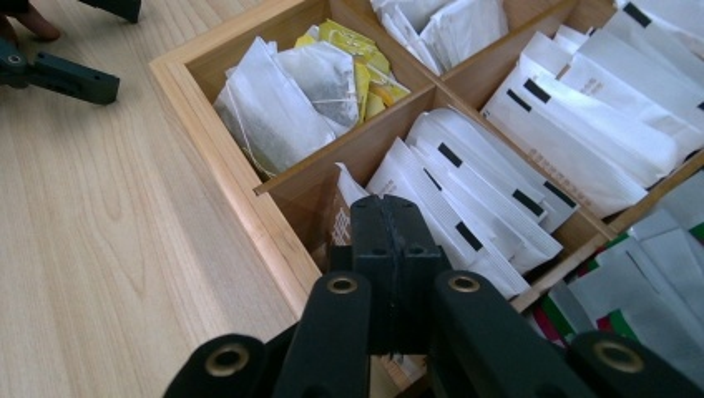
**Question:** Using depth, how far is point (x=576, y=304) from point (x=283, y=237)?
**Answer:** about 0.078 m

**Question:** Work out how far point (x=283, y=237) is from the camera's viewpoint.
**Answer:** about 0.103 m

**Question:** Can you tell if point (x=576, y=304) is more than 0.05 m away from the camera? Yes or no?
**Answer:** yes

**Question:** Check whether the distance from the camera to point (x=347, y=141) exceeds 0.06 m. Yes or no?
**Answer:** yes

